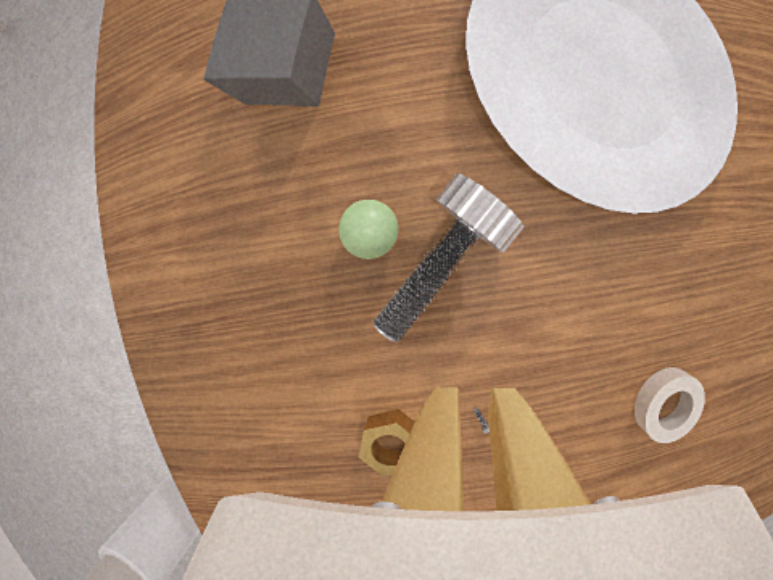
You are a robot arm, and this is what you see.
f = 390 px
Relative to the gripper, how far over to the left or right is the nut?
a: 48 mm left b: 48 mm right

a

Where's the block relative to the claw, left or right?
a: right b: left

b

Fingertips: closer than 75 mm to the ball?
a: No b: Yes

a

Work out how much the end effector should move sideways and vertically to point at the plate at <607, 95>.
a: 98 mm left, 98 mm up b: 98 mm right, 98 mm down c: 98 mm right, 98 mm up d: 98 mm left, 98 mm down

c

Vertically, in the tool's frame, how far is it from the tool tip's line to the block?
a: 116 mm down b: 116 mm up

b

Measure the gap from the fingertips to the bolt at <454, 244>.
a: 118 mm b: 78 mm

a

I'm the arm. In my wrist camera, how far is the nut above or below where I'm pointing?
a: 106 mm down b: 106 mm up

a

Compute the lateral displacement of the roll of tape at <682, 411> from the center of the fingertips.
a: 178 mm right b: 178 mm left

a

